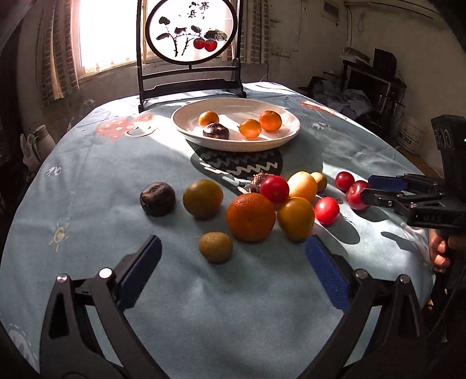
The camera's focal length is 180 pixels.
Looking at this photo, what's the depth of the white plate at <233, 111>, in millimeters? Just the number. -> 423
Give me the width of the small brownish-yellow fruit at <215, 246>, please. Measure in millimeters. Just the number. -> 28
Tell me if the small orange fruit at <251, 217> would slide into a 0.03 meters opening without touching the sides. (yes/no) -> no
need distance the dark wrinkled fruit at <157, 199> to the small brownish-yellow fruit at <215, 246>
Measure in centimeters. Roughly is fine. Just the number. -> 8
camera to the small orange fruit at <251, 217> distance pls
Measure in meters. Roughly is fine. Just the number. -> 0.15
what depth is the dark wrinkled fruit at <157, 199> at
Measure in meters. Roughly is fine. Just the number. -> 0.18
